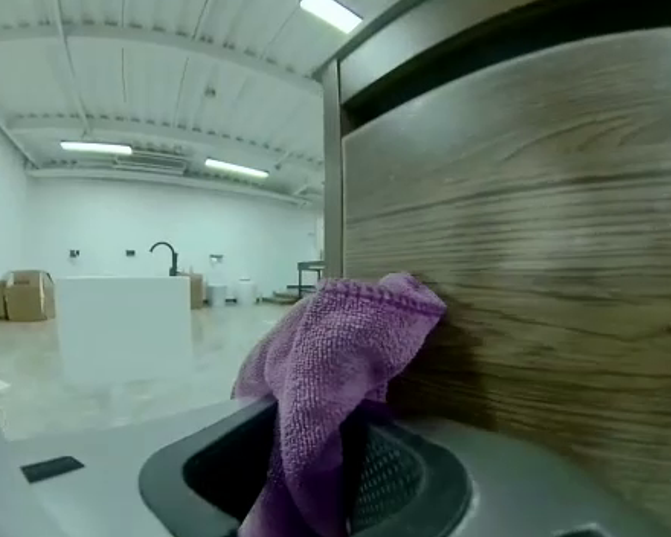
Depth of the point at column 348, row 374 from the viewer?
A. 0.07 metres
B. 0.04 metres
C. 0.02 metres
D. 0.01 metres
A

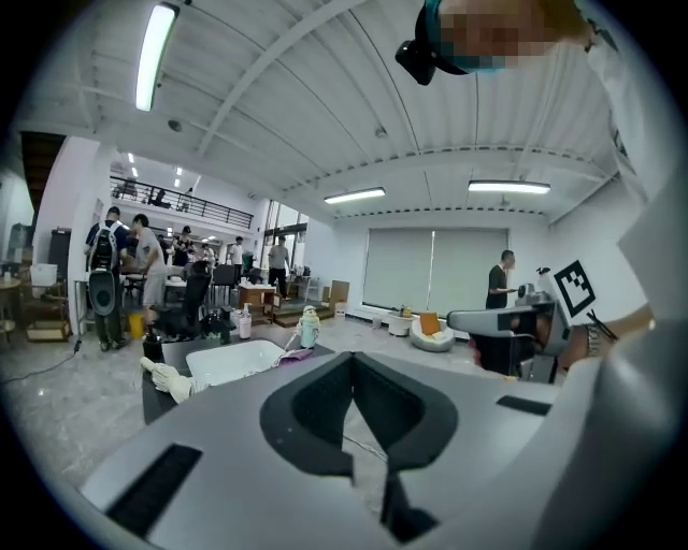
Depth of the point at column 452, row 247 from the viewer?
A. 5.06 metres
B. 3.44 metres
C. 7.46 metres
B

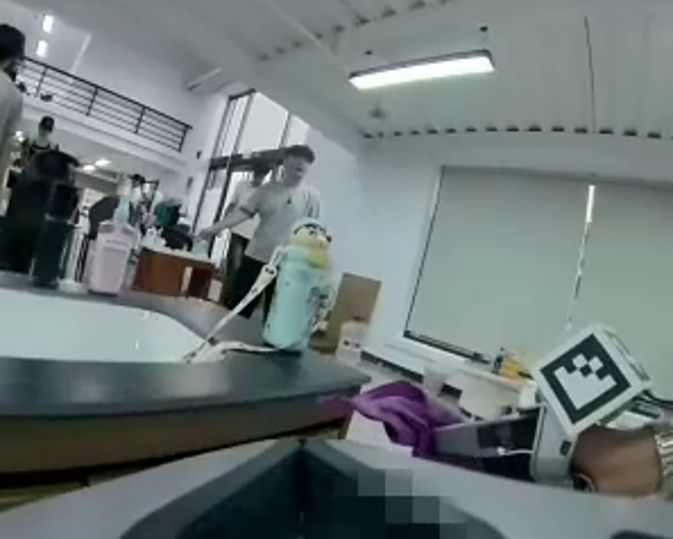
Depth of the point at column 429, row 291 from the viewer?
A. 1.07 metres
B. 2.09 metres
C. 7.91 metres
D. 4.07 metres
D

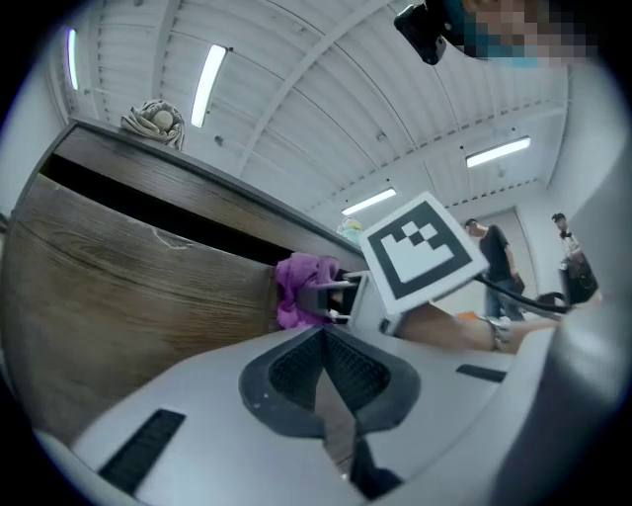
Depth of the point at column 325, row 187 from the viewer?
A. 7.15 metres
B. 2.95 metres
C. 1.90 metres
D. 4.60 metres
B

